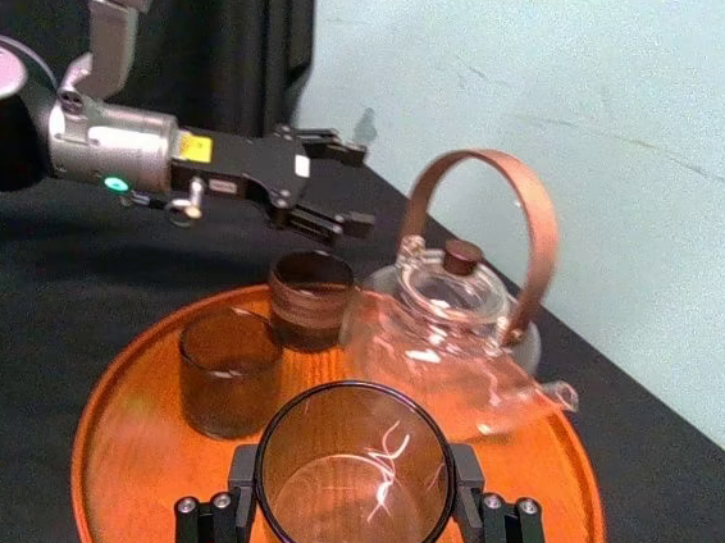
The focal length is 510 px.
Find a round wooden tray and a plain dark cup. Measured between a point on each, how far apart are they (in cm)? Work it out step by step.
Round wooden tray: pixel (141, 459), depth ≈ 30.6 cm
Plain dark cup: pixel (297, 307), depth ≈ 38.4 cm
Gap in the image plane ≈ 12.9 cm
Depth gap = 38.4 - 30.6 = 7.8 cm
Straight-line distance = √(gap in the image plane² + depth gap²) = √(12.9² + 7.8²) = 15.1 cm
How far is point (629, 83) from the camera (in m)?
0.421
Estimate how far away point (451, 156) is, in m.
0.325
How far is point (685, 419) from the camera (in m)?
0.414
